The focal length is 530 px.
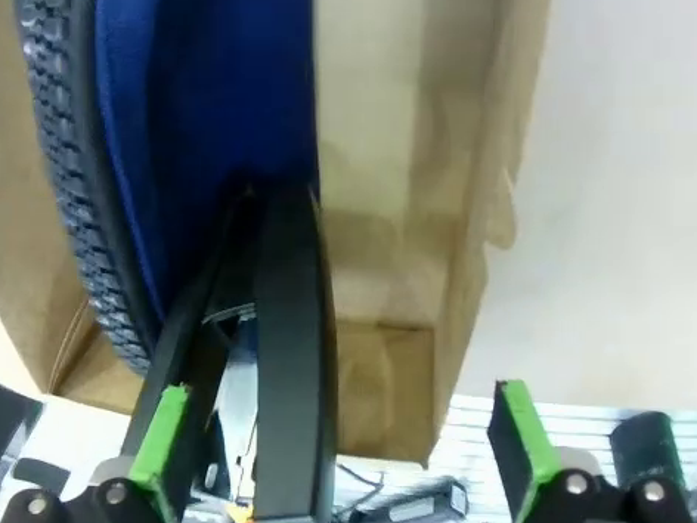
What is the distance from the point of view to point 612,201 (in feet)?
0.696

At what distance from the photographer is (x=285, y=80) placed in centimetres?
18.3

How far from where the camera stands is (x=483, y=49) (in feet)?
0.592

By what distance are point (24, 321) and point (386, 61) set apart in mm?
188

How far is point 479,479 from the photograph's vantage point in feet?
1.997

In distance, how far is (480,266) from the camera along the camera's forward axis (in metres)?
0.158

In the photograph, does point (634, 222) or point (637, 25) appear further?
point (634, 222)

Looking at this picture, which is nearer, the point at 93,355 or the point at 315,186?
the point at 315,186

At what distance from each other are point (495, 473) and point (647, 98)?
20.86 inches

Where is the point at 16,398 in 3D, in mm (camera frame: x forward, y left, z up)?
(1777, 1314, -549)

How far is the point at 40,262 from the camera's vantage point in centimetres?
21.1

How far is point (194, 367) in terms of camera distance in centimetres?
15.6

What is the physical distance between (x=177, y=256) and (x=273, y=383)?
6.1 centimetres

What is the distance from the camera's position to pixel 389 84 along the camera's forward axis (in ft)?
0.638

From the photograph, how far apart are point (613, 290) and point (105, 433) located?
0.406 metres

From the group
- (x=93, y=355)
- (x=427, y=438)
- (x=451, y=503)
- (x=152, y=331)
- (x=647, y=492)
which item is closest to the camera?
(x=647, y=492)

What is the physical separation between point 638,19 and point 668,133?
0.167 feet

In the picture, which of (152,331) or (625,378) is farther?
(625,378)

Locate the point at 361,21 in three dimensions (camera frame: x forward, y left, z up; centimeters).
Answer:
(18.0, -0.5, 8.7)

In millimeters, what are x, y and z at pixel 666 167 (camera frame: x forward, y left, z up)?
(198, -137, 40)

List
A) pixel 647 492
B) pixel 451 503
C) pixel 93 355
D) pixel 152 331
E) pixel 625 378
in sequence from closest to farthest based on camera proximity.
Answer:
pixel 647 492 < pixel 152 331 < pixel 93 355 < pixel 625 378 < pixel 451 503

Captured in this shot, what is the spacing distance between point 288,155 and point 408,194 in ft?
0.183

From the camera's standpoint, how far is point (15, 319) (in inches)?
7.75
